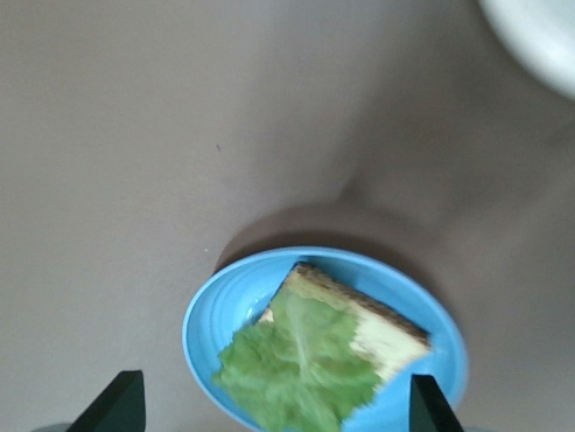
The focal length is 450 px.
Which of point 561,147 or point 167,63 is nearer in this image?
point 561,147

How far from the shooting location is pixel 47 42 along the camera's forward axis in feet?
0.86

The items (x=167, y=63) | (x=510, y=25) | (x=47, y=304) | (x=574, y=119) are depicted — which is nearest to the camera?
(x=510, y=25)

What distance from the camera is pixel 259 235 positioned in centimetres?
29.9

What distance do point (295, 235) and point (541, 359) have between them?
0.630ft

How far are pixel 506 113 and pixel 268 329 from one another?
19.6 cm

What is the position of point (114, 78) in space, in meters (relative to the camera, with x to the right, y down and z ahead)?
(-0.099, -0.079, 0.265)

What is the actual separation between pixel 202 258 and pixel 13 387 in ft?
0.94

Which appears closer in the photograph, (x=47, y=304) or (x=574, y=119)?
(x=574, y=119)

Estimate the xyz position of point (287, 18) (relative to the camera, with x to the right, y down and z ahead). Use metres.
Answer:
(0.000, -0.100, 0.227)

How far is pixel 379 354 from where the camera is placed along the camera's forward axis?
0.31 m

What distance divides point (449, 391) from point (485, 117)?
7.39 inches

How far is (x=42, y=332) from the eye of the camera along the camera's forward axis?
0.40 m

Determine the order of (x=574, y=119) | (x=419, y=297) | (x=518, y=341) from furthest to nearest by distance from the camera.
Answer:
(x=518, y=341), (x=419, y=297), (x=574, y=119)

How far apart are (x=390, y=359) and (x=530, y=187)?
0.15 meters

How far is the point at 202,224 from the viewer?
1.000ft

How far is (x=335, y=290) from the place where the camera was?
286 mm

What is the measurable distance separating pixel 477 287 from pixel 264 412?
186 mm

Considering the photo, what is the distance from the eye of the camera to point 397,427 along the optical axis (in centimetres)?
33.6

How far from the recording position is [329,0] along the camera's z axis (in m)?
0.22

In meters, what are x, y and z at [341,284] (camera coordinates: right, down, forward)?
(0.035, 0.044, 0.290)

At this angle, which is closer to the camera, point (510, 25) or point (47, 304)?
point (510, 25)

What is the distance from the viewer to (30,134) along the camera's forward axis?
29.7 centimetres
